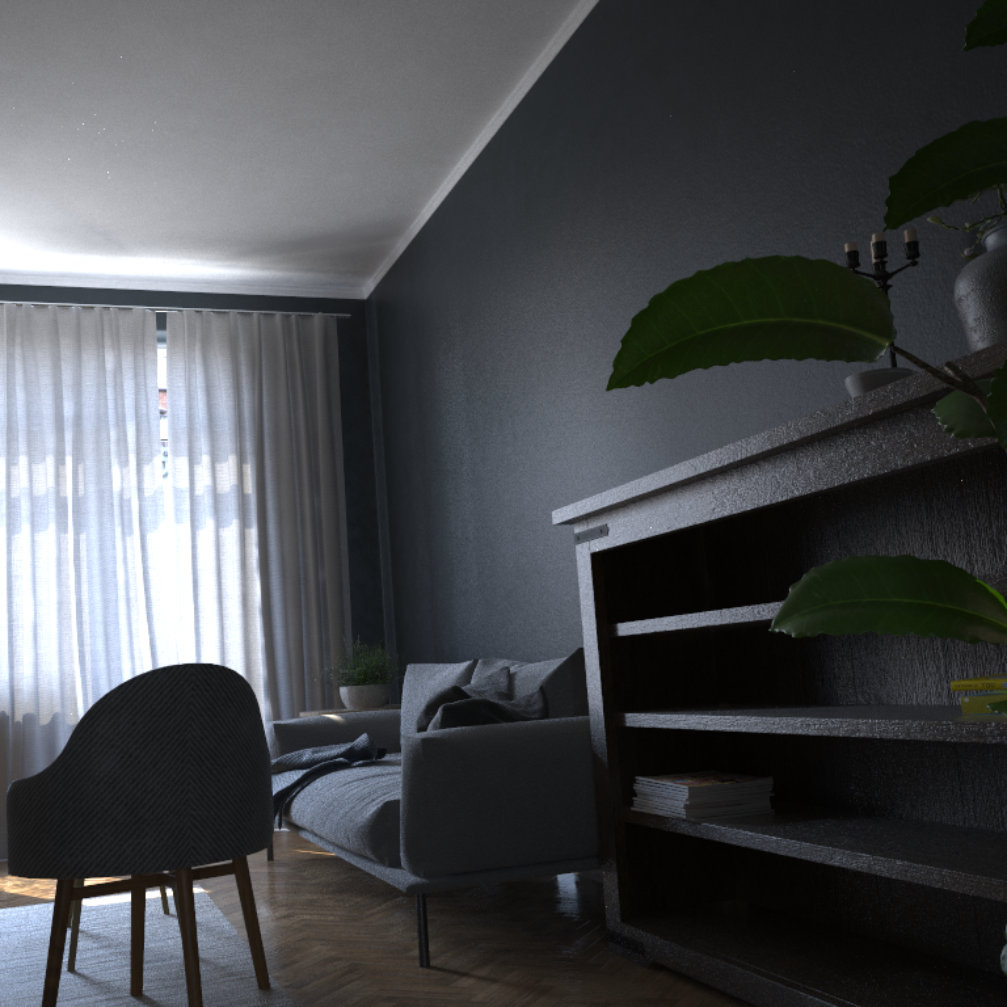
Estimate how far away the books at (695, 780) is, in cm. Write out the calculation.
Edges: (634, 780), (772, 780)
Actual size ≈ 33.7 cm
Size in pixels = 772 - 634 = 138 px
Focal length ≈ 1160 px
Distance = focal length * actual size / size in pixels = 1160 * 33.7 / 138 = 283.3 cm
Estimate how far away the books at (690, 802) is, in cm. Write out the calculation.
Edges: (635, 794), (768, 797)
Actual size ≈ 32.6 cm
Size in pixels = sqrt((768 - 635)^2 + (797 - 794)^2) = 133 px
Distance = focal length * actual size / size in pixels = 1160 * 32.6 / 133 = 284.3 cm
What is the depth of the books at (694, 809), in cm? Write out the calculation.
Edges: (633, 809), (772, 808)
Actual size ≈ 34.1 cm
Size in pixels = sqrt((772 - 633)^2 + (809 - 808)^2) = 139 px
Distance = focal length * actual size / size in pixels = 1160 * 34.1 / 139 = 284.6 cm
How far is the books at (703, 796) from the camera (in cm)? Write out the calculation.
Edges: (635, 797), (770, 794)
Actual size ≈ 33.1 cm
Size in pixels = sqrt((770 - 635)^2 + (797 - 794)^2) = 135 px
Distance = focal length * actual size / size in pixels = 1160 * 33.1 / 135 = 284.4 cm
